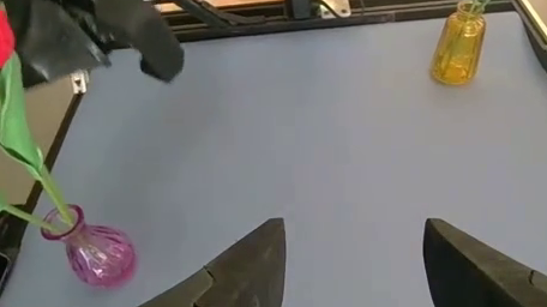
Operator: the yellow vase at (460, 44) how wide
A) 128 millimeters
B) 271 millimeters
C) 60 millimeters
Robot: C) 60 millimeters
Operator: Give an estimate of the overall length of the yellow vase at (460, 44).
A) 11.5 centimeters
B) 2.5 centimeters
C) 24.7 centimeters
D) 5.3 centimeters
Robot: A) 11.5 centimeters
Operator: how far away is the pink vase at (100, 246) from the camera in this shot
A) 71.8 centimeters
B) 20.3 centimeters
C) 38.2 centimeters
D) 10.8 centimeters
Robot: C) 38.2 centimeters
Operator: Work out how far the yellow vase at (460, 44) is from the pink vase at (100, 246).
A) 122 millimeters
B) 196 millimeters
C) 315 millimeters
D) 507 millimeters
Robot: D) 507 millimeters
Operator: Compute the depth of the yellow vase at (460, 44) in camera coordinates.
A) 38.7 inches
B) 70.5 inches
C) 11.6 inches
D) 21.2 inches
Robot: D) 21.2 inches
